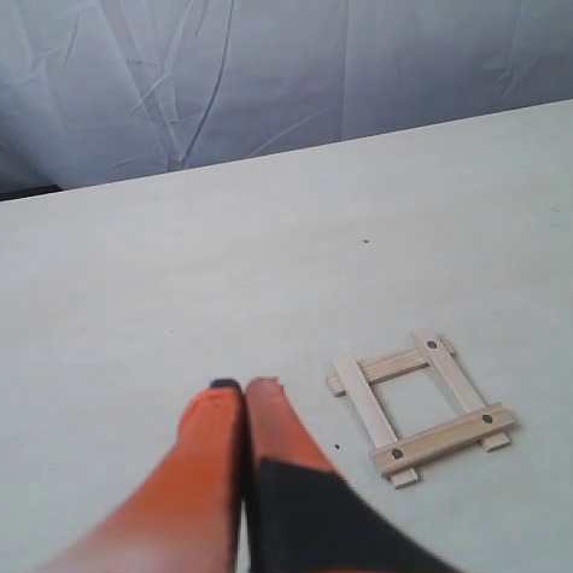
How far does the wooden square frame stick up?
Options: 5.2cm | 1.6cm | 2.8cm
1.6cm

